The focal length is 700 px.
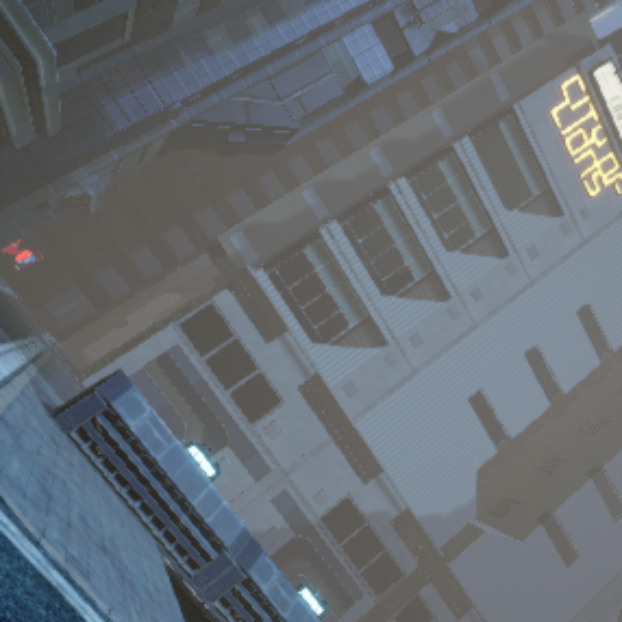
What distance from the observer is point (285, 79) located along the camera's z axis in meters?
42.0

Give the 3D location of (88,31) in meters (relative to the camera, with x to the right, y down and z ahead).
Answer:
(-8.07, -10.30, 30.01)

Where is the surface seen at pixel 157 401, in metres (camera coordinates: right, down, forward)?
(-8.98, 5.78, 44.21)

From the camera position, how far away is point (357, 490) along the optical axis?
47688mm

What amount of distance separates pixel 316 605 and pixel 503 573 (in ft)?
114

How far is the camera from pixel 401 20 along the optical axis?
1737 inches

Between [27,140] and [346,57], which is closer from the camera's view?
[27,140]

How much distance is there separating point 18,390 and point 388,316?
3452 centimetres

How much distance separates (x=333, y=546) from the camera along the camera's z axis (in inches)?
1853

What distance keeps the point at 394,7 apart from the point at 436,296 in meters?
18.5

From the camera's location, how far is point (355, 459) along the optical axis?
157 ft

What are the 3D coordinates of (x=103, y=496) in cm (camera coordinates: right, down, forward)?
(-447, 421, 1599)

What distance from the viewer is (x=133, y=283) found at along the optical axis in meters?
59.5

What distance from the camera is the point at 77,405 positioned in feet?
60.5

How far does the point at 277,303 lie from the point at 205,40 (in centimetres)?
1573

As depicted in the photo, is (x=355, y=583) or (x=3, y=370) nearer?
(x=3, y=370)

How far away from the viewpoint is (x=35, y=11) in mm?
26666

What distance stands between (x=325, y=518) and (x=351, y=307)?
1469 cm

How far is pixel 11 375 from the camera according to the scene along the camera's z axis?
17793 millimetres

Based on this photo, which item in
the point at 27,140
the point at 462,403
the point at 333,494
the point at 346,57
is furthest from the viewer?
the point at 462,403

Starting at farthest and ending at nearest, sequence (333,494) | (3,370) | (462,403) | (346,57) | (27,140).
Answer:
(462,403)
(333,494)
(346,57)
(27,140)
(3,370)

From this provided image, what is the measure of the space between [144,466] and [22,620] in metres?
13.1
